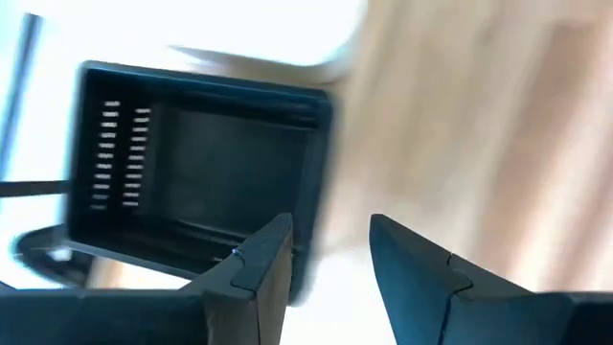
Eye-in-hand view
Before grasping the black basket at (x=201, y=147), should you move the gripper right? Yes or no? No
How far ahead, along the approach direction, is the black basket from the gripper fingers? 15.7 centimetres
